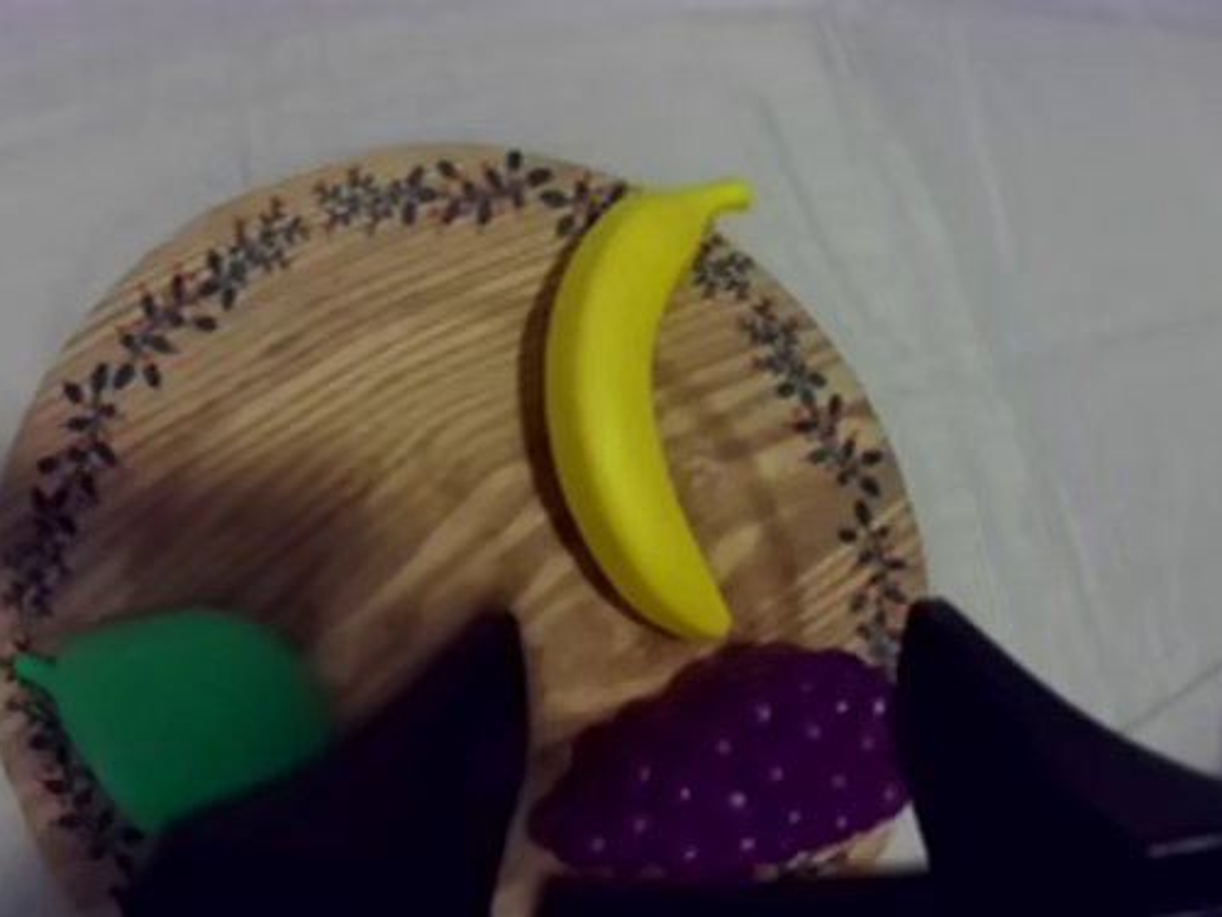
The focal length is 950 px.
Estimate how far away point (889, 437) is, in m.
0.361
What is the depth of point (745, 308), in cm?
34.3
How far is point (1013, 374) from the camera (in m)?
0.394
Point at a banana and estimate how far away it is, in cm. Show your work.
Location: (635, 252)
Edge pixels: (631, 603), (651, 191)
Span in pixels = √((651 - 631)² + (603 - 191)²) = 412 px
Real span ≈ 13.7 cm
Distance from the camera = focal length × real span / span in pixels = 950 × 13.7 / 412 = 31.6 cm
